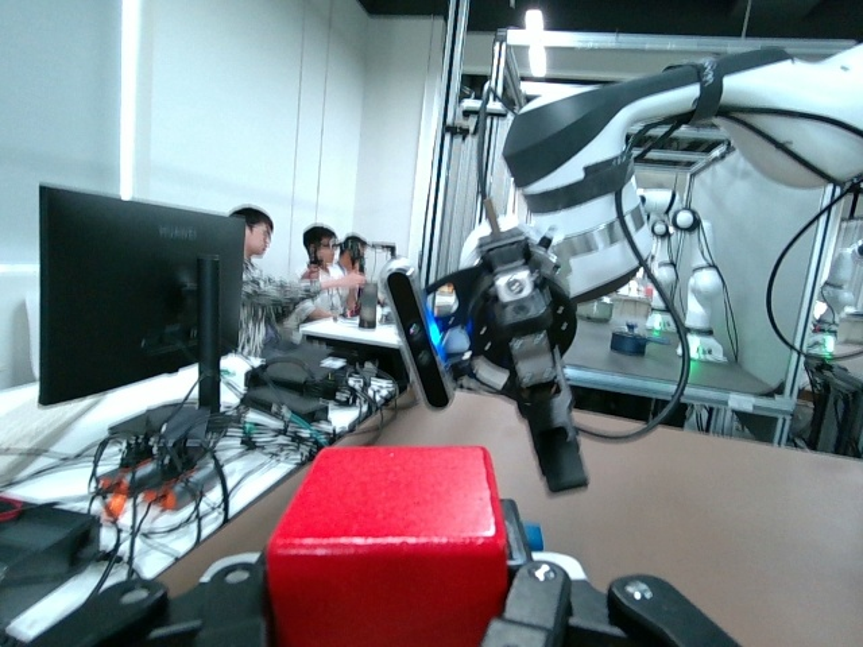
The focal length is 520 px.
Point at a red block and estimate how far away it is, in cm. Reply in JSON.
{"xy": [387, 546], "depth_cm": 10.8}
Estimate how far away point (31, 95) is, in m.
2.26
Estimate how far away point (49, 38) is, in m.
2.31
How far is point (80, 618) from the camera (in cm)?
10.0
